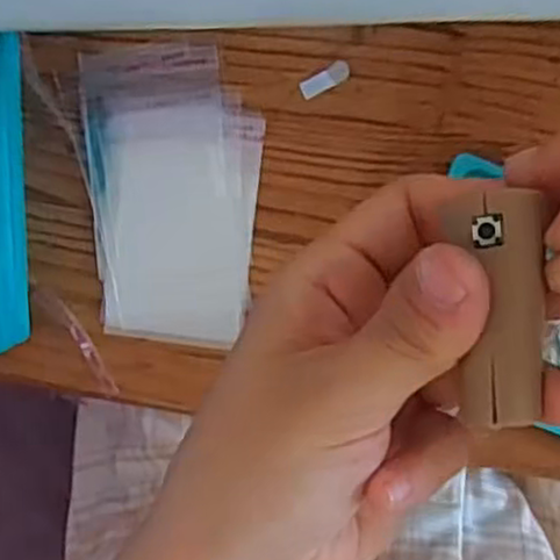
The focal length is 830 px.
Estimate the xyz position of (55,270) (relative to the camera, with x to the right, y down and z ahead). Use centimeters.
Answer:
(-10.0, -0.4, 37.1)

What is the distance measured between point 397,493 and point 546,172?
0.252ft

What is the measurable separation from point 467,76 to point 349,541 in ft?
0.72

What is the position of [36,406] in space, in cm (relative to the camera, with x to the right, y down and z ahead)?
(-14.2, 7.4, 48.2)

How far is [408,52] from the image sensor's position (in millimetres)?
356

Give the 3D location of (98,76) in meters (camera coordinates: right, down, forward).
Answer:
(-0.078, -0.086, 0.366)

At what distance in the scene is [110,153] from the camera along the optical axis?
1.193 feet

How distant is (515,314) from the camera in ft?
0.57

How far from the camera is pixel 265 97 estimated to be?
0.36 m

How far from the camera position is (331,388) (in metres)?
0.18

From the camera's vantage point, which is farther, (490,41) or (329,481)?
(490,41)

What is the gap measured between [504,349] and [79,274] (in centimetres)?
24.3

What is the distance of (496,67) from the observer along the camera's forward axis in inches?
13.93

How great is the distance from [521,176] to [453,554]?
21.7 cm

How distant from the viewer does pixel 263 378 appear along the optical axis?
0.19 meters

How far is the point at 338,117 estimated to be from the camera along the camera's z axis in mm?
362

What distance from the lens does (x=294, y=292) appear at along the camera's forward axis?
0.20 meters

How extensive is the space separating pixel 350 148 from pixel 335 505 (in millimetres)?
211

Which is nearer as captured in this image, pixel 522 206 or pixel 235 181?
pixel 522 206

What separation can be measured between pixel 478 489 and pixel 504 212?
236 millimetres

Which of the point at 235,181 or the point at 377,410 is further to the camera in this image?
the point at 235,181
